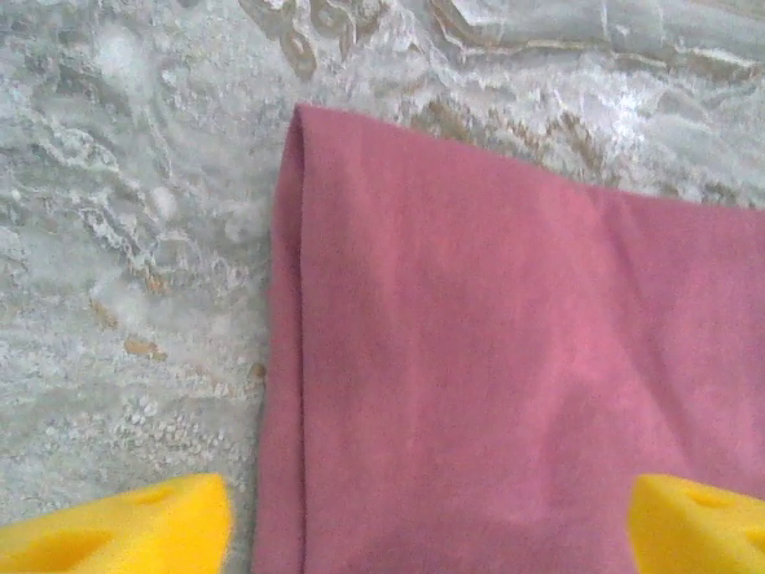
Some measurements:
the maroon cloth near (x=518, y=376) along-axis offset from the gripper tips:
83 mm
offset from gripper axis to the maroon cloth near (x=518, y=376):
32 mm right; 26 mm down
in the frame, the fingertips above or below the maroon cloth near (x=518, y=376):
below
